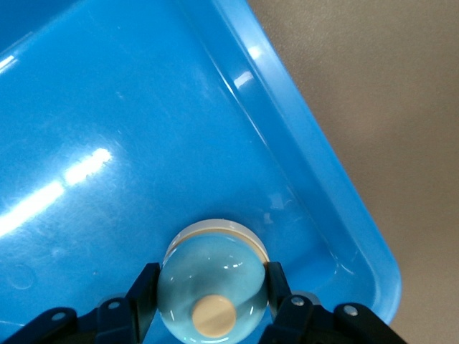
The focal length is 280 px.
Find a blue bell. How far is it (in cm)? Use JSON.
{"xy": [213, 287], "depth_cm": 12.4}
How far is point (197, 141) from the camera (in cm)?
16.1
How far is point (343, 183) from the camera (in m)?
0.137
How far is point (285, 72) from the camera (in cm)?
12.9
